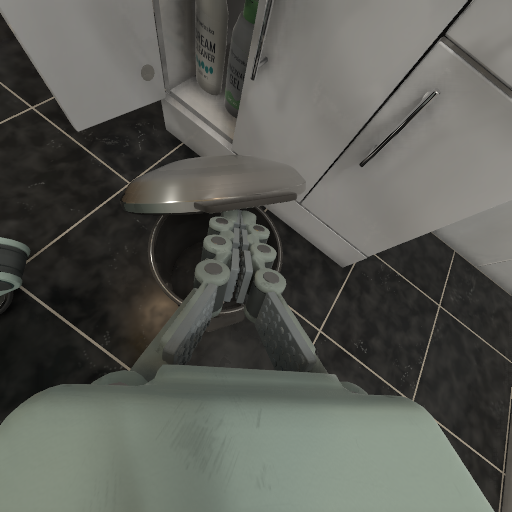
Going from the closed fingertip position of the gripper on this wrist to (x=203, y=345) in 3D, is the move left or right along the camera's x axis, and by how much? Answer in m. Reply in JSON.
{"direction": "left", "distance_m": 0.106}

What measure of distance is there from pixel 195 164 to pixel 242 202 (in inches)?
2.93

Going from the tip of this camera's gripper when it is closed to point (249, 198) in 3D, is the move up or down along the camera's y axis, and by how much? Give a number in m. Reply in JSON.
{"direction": "up", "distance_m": 0.025}

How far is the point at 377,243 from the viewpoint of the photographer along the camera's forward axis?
491 mm

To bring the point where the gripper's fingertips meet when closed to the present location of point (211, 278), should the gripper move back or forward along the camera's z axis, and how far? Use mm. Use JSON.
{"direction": "back", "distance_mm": 63}

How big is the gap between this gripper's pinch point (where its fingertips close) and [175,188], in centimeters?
6.1

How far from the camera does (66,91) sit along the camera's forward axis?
384 millimetres

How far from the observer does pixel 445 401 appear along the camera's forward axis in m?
0.595

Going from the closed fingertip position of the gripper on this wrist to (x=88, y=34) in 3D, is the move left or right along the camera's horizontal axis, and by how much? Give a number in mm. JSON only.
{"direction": "left", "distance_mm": 261}

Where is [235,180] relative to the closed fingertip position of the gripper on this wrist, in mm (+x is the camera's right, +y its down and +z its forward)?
(-2, -43, 15)

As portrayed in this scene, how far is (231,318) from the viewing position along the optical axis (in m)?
0.476

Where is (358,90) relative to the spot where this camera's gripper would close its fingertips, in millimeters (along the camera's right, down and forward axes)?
(158, -218, 151)

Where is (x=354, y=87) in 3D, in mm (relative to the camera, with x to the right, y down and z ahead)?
(139, -238, 300)

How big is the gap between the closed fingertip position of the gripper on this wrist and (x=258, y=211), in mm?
214

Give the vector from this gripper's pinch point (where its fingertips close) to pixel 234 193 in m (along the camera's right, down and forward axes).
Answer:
(-0.003, -0.031, 0.011)

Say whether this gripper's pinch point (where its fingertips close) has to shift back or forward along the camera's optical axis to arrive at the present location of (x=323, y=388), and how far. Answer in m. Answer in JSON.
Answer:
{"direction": "back", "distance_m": 0.099}

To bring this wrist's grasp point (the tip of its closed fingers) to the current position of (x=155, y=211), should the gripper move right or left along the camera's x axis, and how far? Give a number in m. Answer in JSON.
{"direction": "left", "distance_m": 0.064}

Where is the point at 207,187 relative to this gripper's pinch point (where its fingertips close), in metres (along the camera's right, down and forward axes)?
(-0.023, -0.036, 0.010)

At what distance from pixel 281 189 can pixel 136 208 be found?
12.0cm

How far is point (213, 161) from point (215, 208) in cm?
7.4
